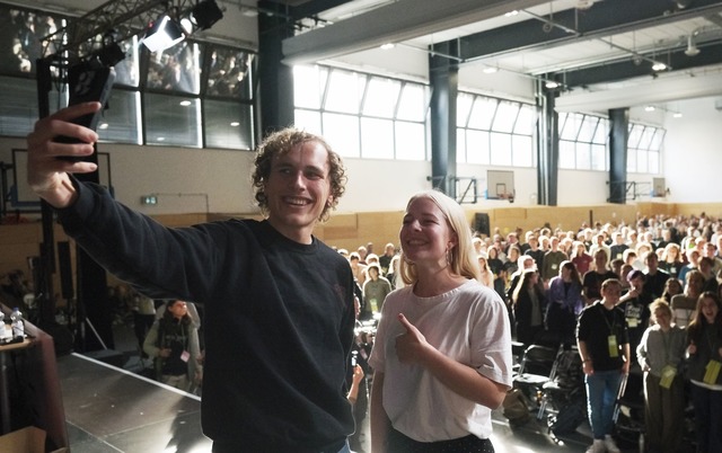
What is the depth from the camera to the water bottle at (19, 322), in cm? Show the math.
Edges: (14, 307), (20, 341)
Actual span across the line of sight ≈ 26.7 cm
Span in pixels = √((20 − 14)² + (341 − 307)²) = 35 px
Focal length ≈ 580 px
Depth = focal length × actual span ÷ span in pixels = 580 × 26.7 ÷ 35 = 442.5 cm
